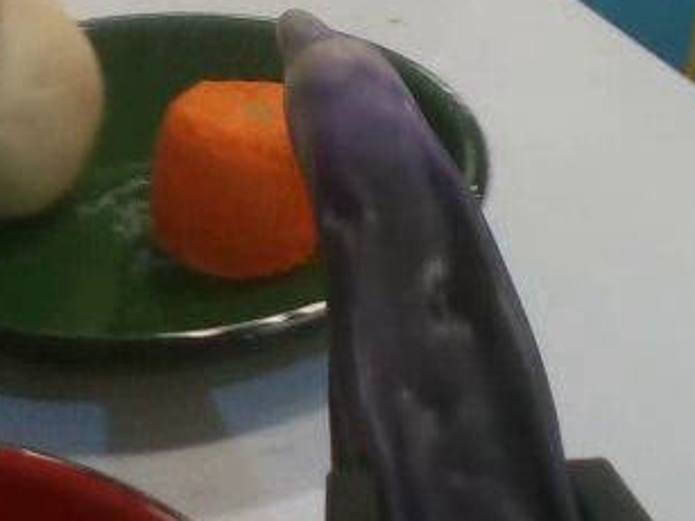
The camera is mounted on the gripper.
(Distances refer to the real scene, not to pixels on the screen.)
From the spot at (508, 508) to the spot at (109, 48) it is 39.5 centimeters.
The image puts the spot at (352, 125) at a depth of 19.9 centimeters.
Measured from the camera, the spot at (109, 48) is 52.9 centimeters away.
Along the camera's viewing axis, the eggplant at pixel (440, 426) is 17.5 centimeters out.
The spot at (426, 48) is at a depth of 60.1 centimeters.
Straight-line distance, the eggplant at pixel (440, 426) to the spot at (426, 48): 44.2 centimeters.
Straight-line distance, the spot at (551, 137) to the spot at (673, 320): 12.0 centimeters.
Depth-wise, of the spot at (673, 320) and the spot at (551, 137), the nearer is the spot at (673, 320).
